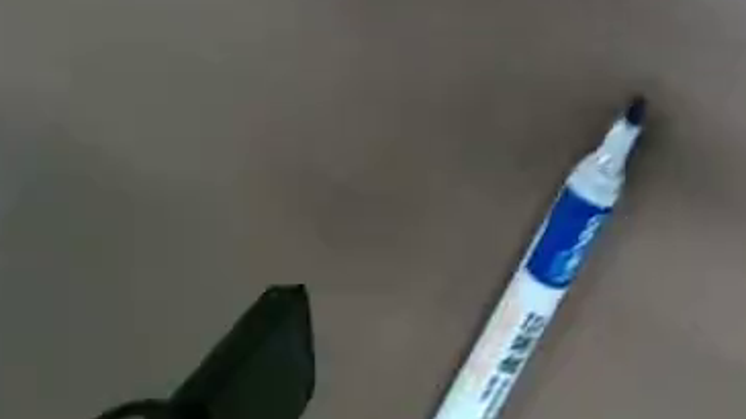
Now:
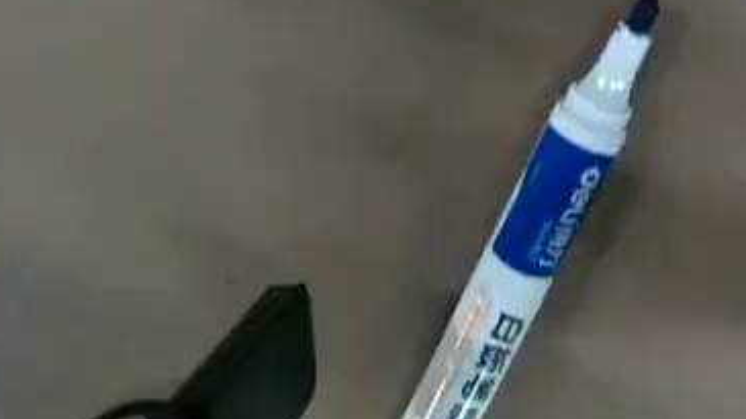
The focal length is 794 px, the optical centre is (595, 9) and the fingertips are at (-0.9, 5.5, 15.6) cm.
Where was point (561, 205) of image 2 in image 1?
[573, 240]
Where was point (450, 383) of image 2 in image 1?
[489, 360]
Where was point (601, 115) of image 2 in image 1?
[603, 179]
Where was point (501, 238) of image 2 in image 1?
[531, 260]
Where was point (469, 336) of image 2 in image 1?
[504, 327]
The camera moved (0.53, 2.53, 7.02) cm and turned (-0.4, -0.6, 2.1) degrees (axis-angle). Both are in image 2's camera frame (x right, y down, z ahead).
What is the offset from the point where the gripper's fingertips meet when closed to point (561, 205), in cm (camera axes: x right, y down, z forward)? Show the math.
Match in image 1: (573, 240)
Lens distortion: small
With the camera's turn undone = (573, 240) rotated by (0.4, 0.6, -2.1) degrees = (590, 234)
Disparity in x = 590 - 561 = 29 px
Pixels from centre = 590 - 595 = -5 px
Depth = (focal length × move right - pixels from centre × move ahead) / disparity = (794 × 0.53 - (-5) × 7.02) / 29 = (420.82 - (-35.1)) / 29 = 455.92 / 29 = 15.7 cm
Right of the camera = (x - centre x) × depth / focal length = (561 - 595) × 15.7 / 794 = -0.7 cm
Down from the camera = (y - centre y) × depth / focal length = (205 - 9) × 15.7 / 794 = 3.9 cm
Offset = (right, down, depth) - fingertips = (-0.7, 3.9, 15.7) - (-0.9, 5.5, 15.6) = (0.2, -1.6, 0.1) cm
Between the fingers? maybe
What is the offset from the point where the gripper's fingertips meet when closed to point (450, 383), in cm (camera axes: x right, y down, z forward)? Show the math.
Match in image 1: (489, 360)
Lens distortion: small
With the camera's turn undone = (489, 360) rotated by (0.4, 0.6, -2.1) degrees = (511, 356)
Disparity in x = 511 - 450 = 61 px
Pixels from centre = 511 - 595 = -84 px
Depth = (focal length × move right - pixels from centre × move ahead) / disparity = (794 × 0.53 - (-84) × 7.02) / 61 = (420.82 - (-589.68)) / 61 = 1010.5 / 61 = 16.6 cm
Right of the camera = (x - centre x) × depth / focal length = (450 - 595) × 16.6 / 794 = -3.0 cm
Down from the camera = (y - centre y) × depth / focal length = (383 - 9) × 16.6 / 794 = 7.8 cm
Offset = (right, down, depth) - fingertips = (-3.0, 7.8, 16.6) - (-0.9, 5.5, 15.6) = (-2.1, 2.3, 1.0) cm
Between the fingers? no
